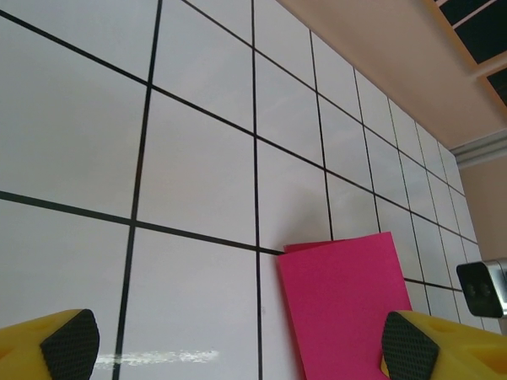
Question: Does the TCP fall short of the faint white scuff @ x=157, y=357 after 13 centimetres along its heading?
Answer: No

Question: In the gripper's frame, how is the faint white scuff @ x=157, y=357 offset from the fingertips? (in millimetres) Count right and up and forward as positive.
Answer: (-44, -83, +56)

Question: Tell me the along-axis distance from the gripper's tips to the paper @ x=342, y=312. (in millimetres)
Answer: 119

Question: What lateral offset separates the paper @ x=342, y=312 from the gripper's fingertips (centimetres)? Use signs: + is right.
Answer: +8

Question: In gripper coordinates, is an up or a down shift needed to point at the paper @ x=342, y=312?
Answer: down

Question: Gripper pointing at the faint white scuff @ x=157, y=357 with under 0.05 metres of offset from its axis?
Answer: No

